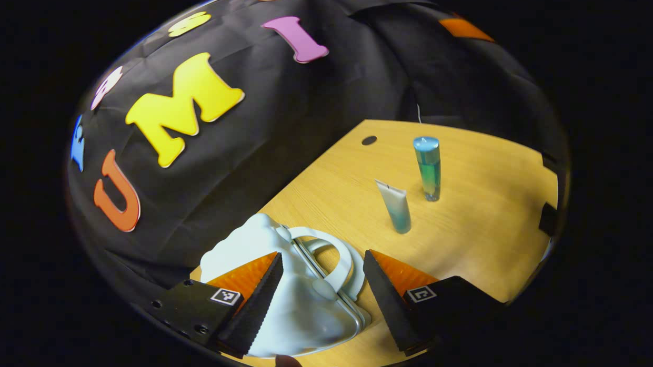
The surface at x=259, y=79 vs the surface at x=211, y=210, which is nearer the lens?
The surface at x=259, y=79
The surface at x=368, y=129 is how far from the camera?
57.4 cm
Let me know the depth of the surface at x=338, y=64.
46.5 cm
